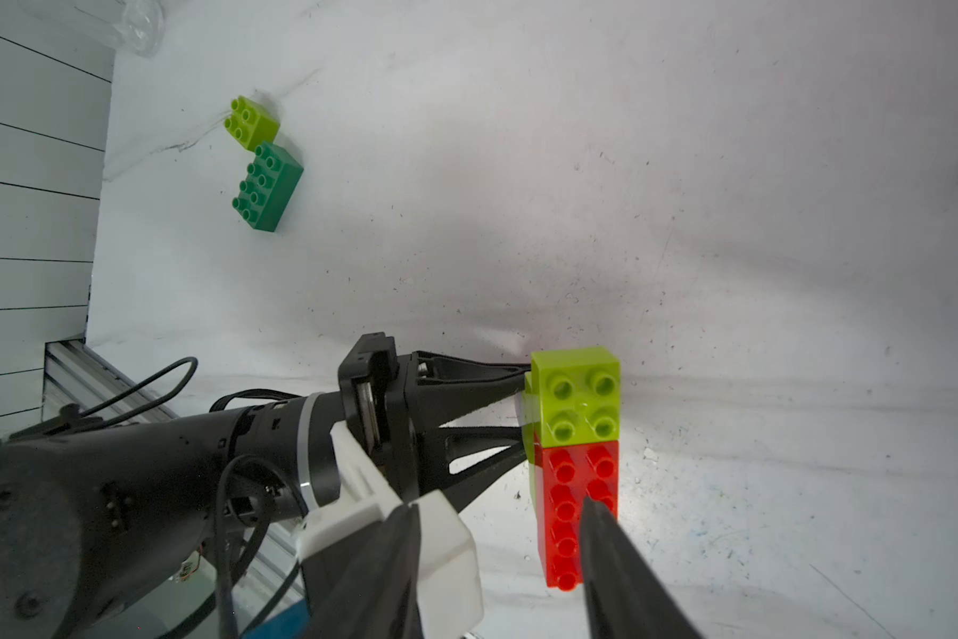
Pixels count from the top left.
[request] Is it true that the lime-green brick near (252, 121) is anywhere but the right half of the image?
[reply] yes
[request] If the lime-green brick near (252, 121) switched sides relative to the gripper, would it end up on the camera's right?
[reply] yes
